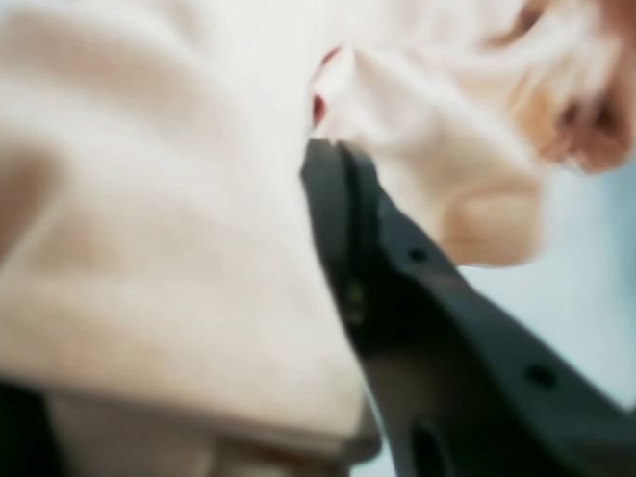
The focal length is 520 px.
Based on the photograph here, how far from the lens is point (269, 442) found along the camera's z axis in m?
0.067

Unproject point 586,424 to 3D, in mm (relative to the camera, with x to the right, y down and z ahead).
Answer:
(29, 20, 60)

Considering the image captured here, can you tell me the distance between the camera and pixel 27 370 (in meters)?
0.061

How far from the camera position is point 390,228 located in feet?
0.307

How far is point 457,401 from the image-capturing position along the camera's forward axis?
0.073 meters

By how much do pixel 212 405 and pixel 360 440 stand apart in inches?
0.88

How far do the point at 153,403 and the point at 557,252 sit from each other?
0.862ft

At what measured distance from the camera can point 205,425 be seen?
6.4cm

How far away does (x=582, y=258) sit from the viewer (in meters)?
0.291

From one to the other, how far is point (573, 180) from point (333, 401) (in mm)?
258

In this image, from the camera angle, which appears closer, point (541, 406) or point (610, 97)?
point (541, 406)

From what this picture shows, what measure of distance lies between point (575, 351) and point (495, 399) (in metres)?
0.257

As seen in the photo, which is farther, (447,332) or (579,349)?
(579,349)

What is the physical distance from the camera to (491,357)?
0.068 m

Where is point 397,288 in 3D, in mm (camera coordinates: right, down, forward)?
(13, 8, 86)

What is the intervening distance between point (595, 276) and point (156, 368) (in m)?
0.288

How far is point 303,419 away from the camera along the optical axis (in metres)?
0.068

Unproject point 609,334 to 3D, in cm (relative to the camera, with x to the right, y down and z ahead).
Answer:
(16.0, 5.2, 30.4)

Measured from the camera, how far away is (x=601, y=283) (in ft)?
0.980

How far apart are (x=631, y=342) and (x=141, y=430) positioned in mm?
320

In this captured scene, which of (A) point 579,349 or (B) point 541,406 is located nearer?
(B) point 541,406
